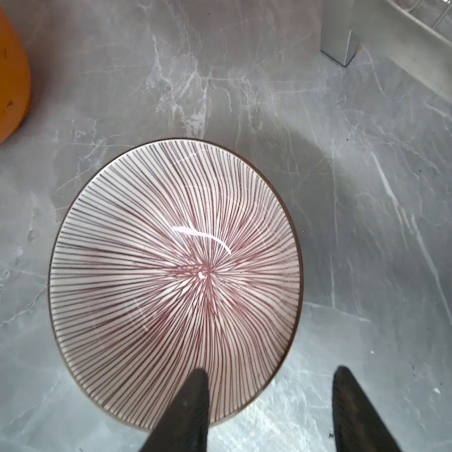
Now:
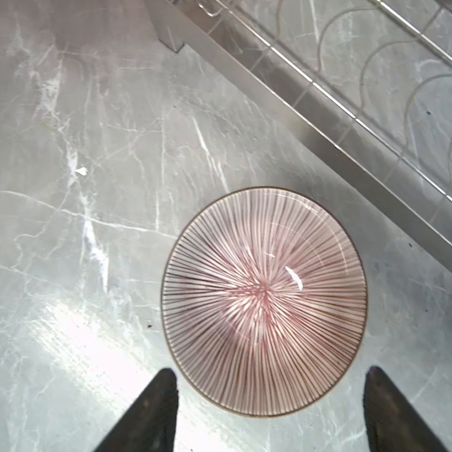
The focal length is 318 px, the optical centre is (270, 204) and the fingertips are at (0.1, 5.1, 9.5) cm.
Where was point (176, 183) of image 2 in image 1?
[355, 244]
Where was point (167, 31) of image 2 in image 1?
[346, 37]
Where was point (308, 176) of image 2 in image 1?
out of view
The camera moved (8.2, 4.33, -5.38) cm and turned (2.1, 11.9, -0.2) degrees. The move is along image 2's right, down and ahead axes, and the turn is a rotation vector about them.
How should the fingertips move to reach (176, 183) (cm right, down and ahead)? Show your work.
In image 1: (355, 244)
Lens distortion: small
Corrected for the turn = (355, 244) rotated by (-2.1, -11.9, 0.2) degrees = (287, 255)
Shift in x = 287 - 176 = 111 px
Pixels from centre = 287 - 270 = 17 px
Depth = (focal length * move right - pixels from centre * move ahead) / shift = (318 * 8.2 - 17 * (-5.38)) / 111 = (2607.6 - (-91.46)) / 111 = 2699.06 / 111 = 24.3 cm
Right of the camera = (x - centre x) * depth / focal length = (176 - 270) * 24.3 / 318 = -7.2 cm
Down from the camera = (y - centre y) * depth / focal length = (183 - 204) * 24.3 / 318 = -1.6 cm
From the fingertips = (right, down, depth) - fingertips = (-7.2, -1.6, 24.3) - (0.1, 5.1, 9.5) = (-7.3, -6.7, 14.8) cm
Would the fingertips close on that exact spot? no
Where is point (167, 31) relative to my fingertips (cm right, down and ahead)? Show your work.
In image 1: (346, 37)
Lens distortion: small
Corrected for the turn = (346, 37) rotated by (-2.1, -11.9, 0.2) degrees = (278, 56)
Shift in x = 278 - 167 = 111 px
Pixels from centre = 278 - 270 = 8 px
Depth = (focal length * move right - pixels from centre * move ahead) / shift = (318 * 8.2 - 8 * (-5.38)) / 111 = (2607.6 - (-43.04)) / 111 = 2650.64 / 111 = 23.9 cm
Right of the camera ≈ -7.8 cm
Down from the camera ≈ -12.1 cm
From the fingertips = (right, down, depth) - fingertips = (-7.8, -12.1, 23.9) - (0.1, 5.1, 9.5) = (-7.9, -17.2, 14.4) cm
Would the fingertips close on that exact spot? no
